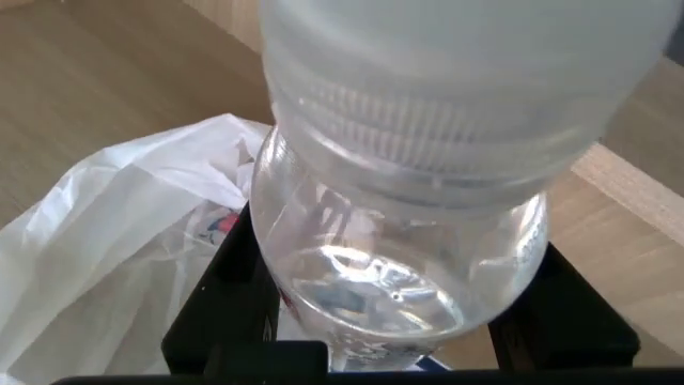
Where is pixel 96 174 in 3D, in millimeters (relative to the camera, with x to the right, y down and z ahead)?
(-209, -12, 295)

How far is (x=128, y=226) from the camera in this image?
331mm

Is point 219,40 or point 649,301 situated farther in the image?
point 219,40

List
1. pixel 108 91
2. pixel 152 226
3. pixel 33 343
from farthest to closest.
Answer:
pixel 108 91 → pixel 152 226 → pixel 33 343

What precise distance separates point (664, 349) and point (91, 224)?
2.195ft

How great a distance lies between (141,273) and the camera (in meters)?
0.339

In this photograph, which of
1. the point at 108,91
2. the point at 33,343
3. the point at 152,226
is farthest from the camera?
the point at 108,91

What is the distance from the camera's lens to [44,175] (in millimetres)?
367

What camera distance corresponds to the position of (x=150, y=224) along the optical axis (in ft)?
1.126

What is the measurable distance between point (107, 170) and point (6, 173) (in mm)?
159

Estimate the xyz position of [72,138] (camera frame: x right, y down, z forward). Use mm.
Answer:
(-312, -59, 400)

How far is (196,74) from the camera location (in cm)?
50.8

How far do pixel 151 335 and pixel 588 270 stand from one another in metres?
0.476

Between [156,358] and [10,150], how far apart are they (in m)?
0.285

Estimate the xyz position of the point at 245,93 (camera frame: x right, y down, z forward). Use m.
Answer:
(-0.143, -0.144, 0.521)

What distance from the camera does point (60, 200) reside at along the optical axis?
288 millimetres

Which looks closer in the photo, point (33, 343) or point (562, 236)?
point (33, 343)

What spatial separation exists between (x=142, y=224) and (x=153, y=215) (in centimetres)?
1.3

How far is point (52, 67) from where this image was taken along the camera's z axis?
443 mm

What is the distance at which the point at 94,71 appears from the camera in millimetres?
458

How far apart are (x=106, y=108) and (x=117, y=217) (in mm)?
191

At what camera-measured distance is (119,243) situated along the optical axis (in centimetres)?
33.2

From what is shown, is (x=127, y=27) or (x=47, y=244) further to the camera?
(x=127, y=27)
